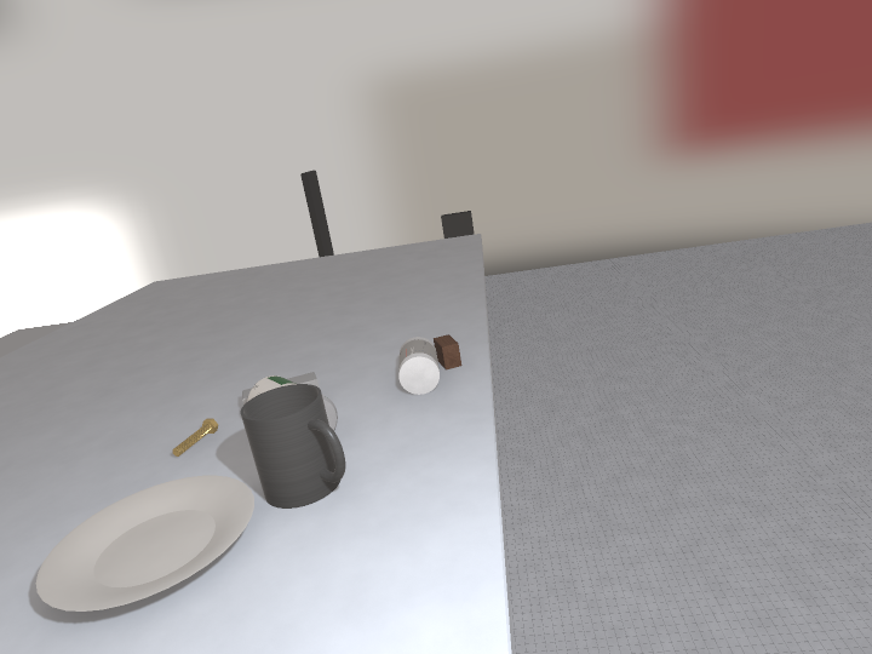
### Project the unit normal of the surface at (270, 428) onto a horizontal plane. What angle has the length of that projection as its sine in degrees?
90

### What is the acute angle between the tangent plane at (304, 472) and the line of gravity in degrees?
0

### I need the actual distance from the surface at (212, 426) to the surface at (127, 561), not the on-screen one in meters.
0.255

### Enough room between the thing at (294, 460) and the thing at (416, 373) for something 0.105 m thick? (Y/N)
Y

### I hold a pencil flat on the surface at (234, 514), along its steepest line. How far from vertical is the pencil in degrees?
70

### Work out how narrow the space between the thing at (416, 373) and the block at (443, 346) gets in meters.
0.006

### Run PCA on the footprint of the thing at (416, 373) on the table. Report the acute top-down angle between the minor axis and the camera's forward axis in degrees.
87

